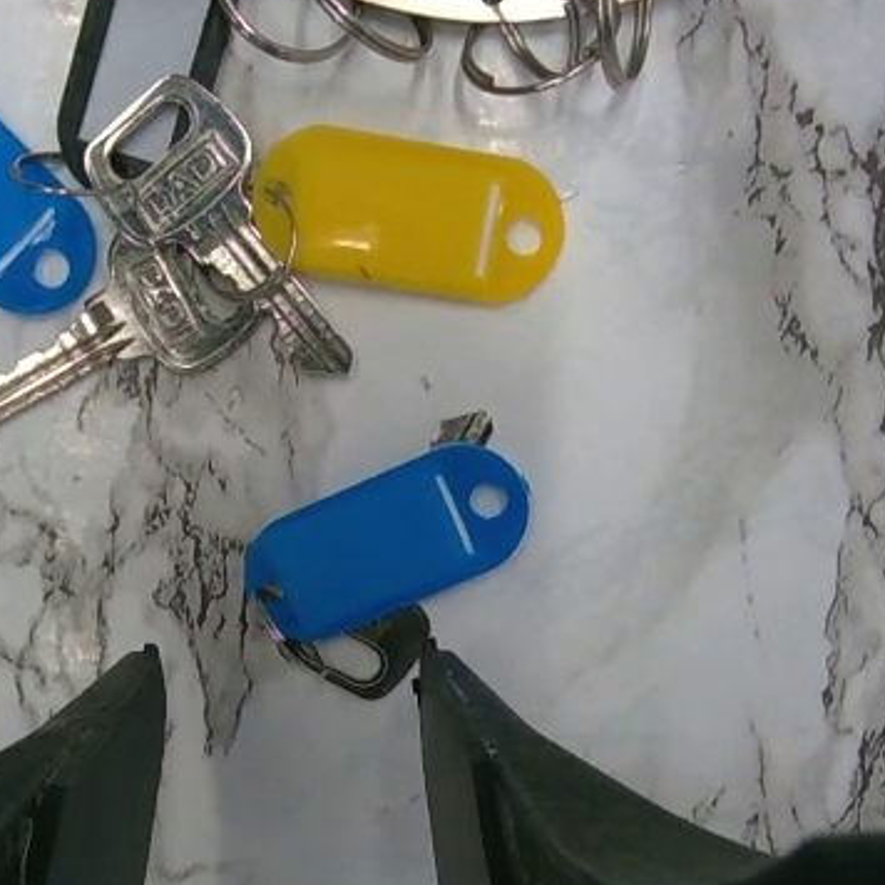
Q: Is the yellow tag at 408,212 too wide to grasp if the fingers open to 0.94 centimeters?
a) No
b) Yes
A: b) Yes
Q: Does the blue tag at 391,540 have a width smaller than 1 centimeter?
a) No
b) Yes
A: a) No
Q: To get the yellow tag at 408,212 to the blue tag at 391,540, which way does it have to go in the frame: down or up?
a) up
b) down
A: b) down
